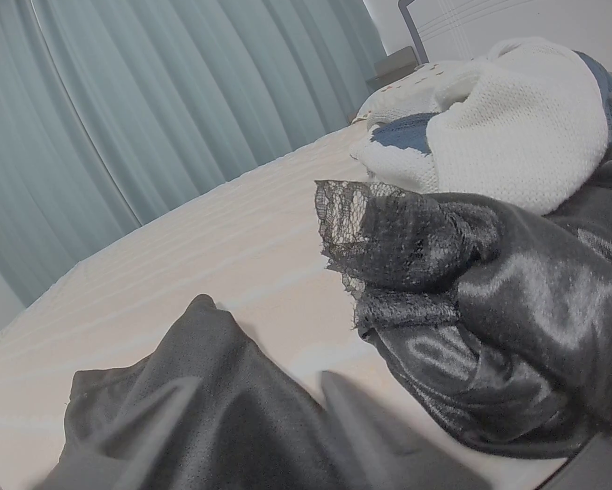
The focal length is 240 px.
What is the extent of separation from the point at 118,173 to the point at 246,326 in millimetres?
1459

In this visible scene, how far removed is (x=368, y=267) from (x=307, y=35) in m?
1.469

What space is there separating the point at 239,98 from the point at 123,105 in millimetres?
646

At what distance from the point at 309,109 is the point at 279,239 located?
1.190 meters

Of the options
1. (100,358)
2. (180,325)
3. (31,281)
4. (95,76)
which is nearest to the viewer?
(180,325)

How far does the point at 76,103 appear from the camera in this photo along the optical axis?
86.1 centimetres

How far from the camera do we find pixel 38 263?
1139 millimetres

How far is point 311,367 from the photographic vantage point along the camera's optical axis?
105 mm

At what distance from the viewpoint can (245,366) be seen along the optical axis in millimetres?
83

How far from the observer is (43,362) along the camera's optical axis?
170 millimetres

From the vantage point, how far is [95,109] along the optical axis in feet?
2.992

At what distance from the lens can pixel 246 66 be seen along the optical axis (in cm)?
104.4

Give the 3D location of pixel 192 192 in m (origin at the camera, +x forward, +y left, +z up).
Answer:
(1.240, 0.624, 0.298)

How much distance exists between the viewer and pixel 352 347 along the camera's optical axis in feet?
0.353

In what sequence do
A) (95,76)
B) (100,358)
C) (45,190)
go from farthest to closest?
(45,190), (95,76), (100,358)

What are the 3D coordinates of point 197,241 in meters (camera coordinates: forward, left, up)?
(0.350, 0.166, 0.006)

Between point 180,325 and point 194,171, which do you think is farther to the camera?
point 194,171

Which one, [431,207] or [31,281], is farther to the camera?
[31,281]

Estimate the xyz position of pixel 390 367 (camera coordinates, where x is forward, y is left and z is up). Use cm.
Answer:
(7.6, -2.9, -4.0)

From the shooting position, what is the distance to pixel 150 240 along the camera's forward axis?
0.531 metres

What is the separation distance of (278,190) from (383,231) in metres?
0.378

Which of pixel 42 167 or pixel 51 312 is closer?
pixel 51 312

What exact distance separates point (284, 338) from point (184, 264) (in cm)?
21.6
